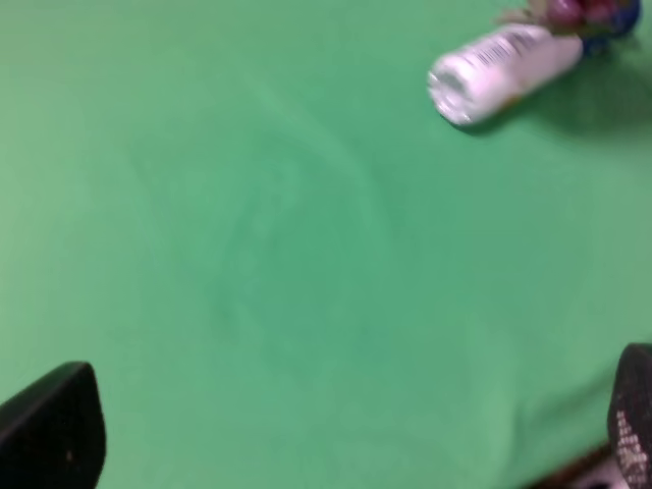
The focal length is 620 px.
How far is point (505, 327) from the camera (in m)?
0.378
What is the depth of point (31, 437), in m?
0.085
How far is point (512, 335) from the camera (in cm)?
37.6
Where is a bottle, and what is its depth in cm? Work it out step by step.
Location: (476, 80)
Edge pixels: (490, 35), (521, 98)
Apparent size = sqrt((521 - 490)^2 + (98 - 35)^2) = 70 px
Real size: about 4.8 cm
Distance from the camera = focal length * real size / apparent size = 620 * 4.8 / 70 = 42.5 cm
